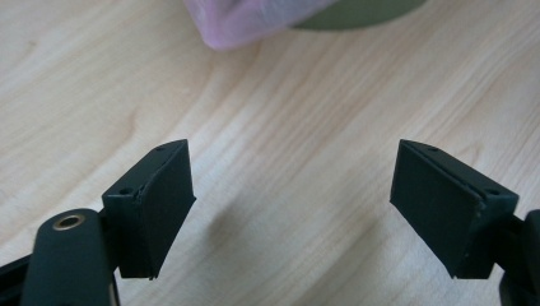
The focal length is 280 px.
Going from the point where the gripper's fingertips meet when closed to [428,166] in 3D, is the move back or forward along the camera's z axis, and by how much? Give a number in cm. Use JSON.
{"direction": "back", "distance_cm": 3.6}

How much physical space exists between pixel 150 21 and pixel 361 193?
165 millimetres

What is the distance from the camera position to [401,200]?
92 mm

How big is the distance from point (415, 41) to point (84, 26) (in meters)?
0.206

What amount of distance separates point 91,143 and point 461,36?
20.9 centimetres

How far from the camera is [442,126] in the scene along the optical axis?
0.430 ft

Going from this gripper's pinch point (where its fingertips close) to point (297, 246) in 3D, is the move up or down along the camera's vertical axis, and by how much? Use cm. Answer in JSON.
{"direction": "down", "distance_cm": 3.0}

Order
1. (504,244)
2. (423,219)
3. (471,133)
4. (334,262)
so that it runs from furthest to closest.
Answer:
(471,133) > (334,262) > (423,219) > (504,244)

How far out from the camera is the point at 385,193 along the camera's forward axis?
0.118 metres

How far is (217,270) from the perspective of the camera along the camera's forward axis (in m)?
0.107

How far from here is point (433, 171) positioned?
0.249 ft

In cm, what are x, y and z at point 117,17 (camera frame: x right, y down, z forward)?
(-10.0, -8.9, 18.0)

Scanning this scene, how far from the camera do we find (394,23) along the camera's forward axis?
0.164 m

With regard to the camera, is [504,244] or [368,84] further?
[368,84]

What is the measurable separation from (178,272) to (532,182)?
0.497ft

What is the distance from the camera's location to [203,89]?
0.149 metres

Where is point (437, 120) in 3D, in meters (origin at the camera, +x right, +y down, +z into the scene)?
(0.081, -0.016, 0.133)

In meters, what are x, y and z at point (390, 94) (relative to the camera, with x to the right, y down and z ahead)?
(0.061, -0.030, 0.141)

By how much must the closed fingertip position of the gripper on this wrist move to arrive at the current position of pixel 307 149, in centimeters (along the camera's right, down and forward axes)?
(0.8, -0.9, 1.6)

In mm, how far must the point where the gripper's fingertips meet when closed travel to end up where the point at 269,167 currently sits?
16

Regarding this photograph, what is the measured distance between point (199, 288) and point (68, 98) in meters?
0.126

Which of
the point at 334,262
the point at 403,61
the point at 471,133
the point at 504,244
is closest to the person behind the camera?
the point at 504,244

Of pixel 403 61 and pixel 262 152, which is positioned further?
pixel 403 61

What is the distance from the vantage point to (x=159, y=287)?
0.106 meters

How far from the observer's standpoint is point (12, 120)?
5.74 inches

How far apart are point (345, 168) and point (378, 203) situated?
0.79 inches

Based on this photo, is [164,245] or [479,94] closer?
[164,245]
